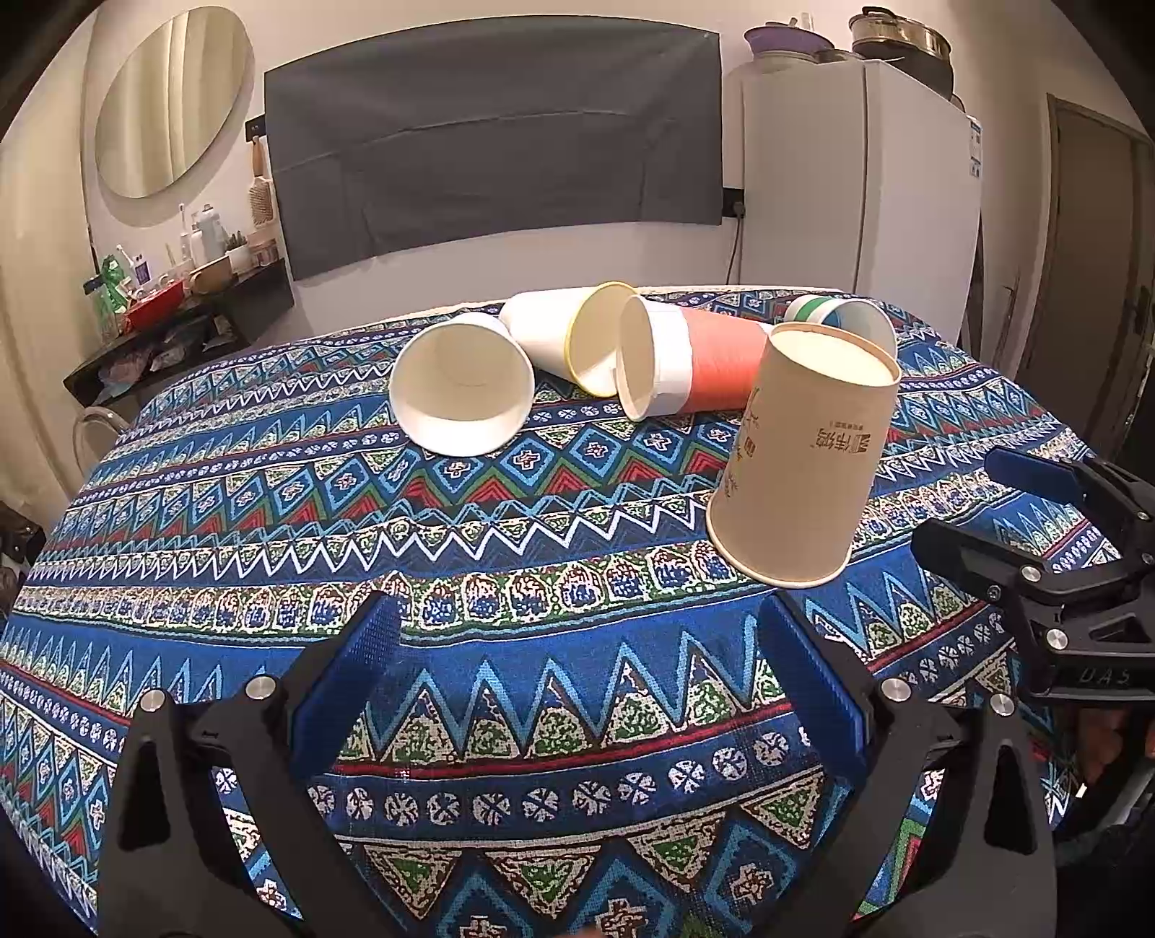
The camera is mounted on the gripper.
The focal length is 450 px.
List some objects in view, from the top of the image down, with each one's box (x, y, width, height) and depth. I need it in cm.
- black wall shelf: [64, 260, 230, 147], 74.8 cm
- white paper cup: [500, 282, 142, 115], 24.5 cm
- white paper cup: [785, 295, 112, 63], 25.9 cm
- red and white cup: [614, 301, 158, 120], 21.4 cm
- white paper cup: [389, 312, 146, 145], 24.1 cm
- beige paper cup: [707, 322, 193, 266], 14.4 cm

